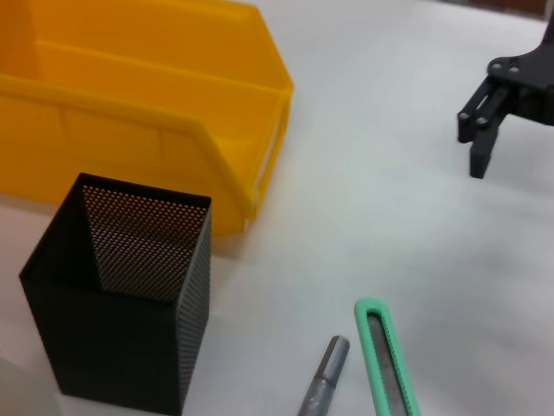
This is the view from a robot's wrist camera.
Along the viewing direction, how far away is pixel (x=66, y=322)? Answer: Approximately 11.2 in.
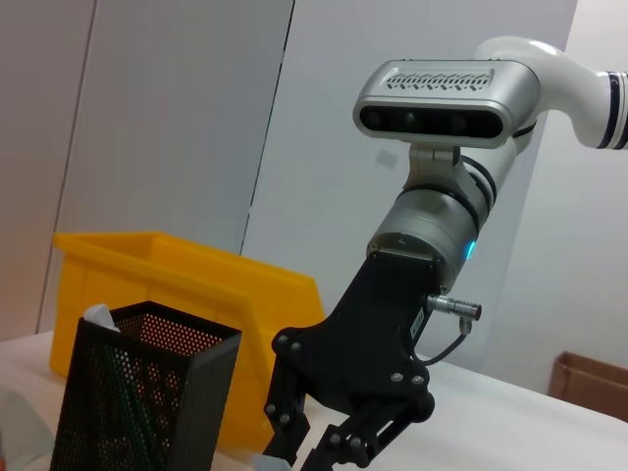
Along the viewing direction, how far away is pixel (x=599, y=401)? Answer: Approximately 94.2 in.
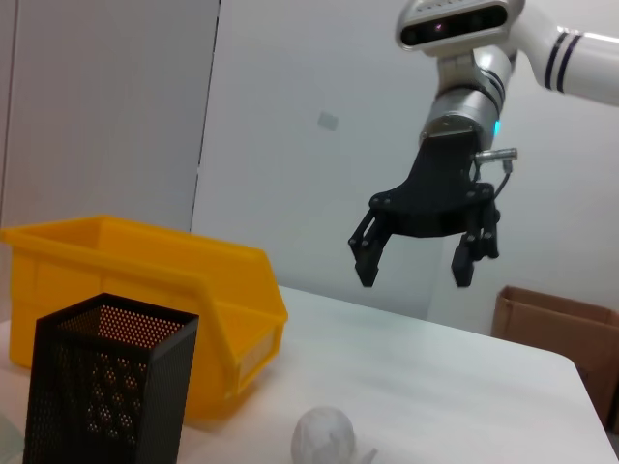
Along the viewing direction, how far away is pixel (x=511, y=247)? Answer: Approximately 101.6 in.
